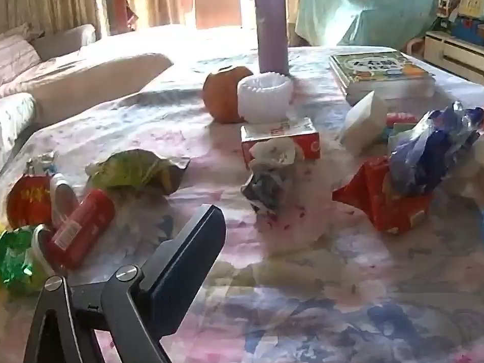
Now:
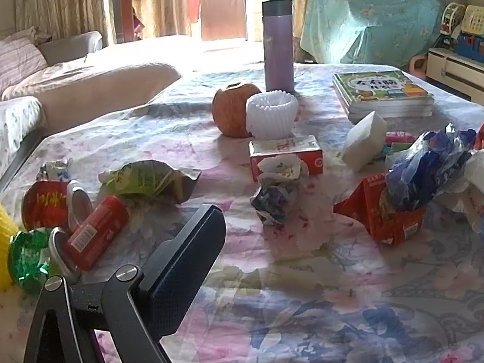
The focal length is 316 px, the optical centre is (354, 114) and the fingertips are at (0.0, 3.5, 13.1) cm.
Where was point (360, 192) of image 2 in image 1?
[361, 178]
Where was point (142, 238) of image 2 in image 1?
[128, 233]
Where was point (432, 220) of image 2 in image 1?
[439, 207]
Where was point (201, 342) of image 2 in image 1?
[191, 347]
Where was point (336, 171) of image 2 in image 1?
[335, 155]
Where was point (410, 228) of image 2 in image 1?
[417, 216]
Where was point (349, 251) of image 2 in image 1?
[351, 242]
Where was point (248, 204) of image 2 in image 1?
[240, 193]
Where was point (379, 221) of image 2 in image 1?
[383, 209]
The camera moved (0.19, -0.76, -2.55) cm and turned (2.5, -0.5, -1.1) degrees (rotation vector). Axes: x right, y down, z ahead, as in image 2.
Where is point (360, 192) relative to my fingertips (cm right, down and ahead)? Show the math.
Match in image 1: (361, 178)
Lens distortion: small
Without the rotation = (361, 178) rotated by (-2.5, 0.5, 1.1) degrees = (362, 193)
Parallax in x = 362 − 360 = 2 px, too small to triangulate
Estimated depth ≈ 28.4 cm
Right of the camera ≈ 0.5 cm
Down from the camera ≈ 7.2 cm
From the fingertips = (right, down, depth) − fingertips = (0.5, 7.2, 28.4) − (0.0, 3.5, 13.1) = (0.5, 3.7, 15.3) cm
If I closed now, would that point be between the fingertips? no
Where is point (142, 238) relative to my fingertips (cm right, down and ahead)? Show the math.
Match in image 1: (128, 233)
Lens distortion: too large to triangulate
Estimated depth ≈ 24.5 cm
Right of the camera ≈ -21.3 cm
Down from the camera ≈ 12.5 cm
From the fingertips = (right, down, depth) − fingertips = (-21.3, 12.5, 24.5) − (0.0, 3.5, 13.1) = (-21.3, 9.0, 11.4) cm
If I closed now, would that point be between the fingertips? no
